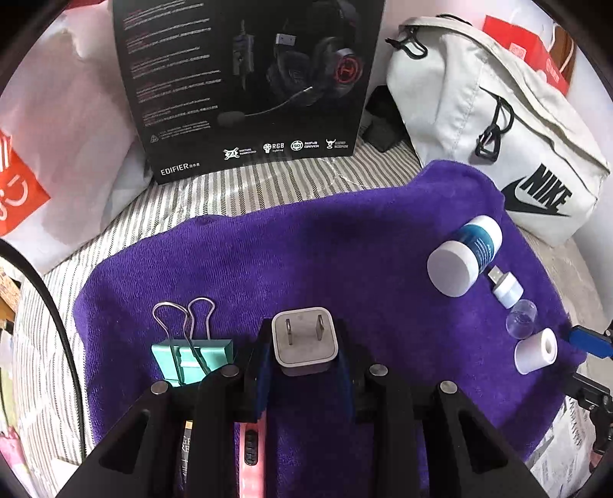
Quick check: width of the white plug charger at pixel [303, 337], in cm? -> 2.7 centimeters.
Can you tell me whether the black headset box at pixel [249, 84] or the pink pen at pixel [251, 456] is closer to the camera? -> The pink pen.
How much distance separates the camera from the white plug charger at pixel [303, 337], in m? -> 0.098 meters.
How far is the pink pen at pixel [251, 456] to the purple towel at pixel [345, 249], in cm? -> 13.1 centimeters.
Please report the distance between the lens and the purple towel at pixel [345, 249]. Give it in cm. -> 15.1 centimeters.
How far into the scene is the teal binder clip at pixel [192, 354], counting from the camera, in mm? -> 98 millimeters.
